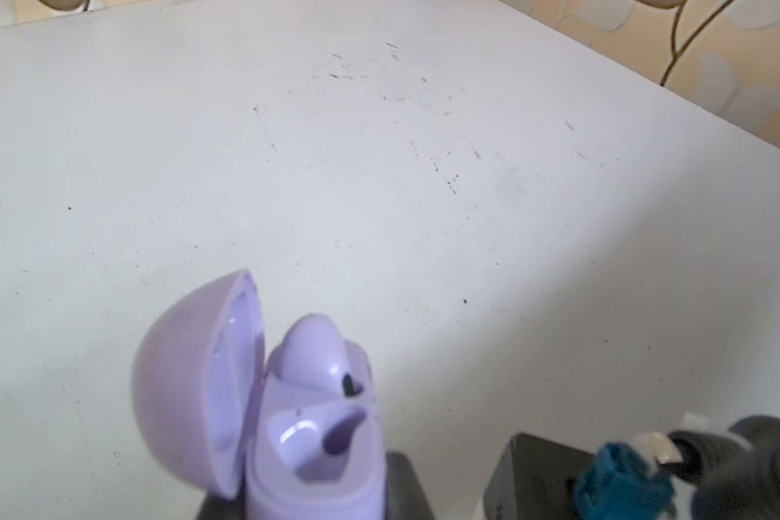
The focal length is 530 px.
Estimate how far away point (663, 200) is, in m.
0.435
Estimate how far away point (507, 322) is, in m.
0.327
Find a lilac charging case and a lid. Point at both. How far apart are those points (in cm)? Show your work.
Lilac charging case: pixel (272, 430), depth ≈ 8.1 cm
Lid: pixel (199, 365), depth ≈ 8.1 cm
Gap across the image ≈ 1.5 cm
Depth gap = 8.1 - 8.1 = 0.0 cm
Total distance = √(gap across the image² + depth gap²) = √(1.5² + 0.0²) = 1.5 cm
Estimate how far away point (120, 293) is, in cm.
30.9
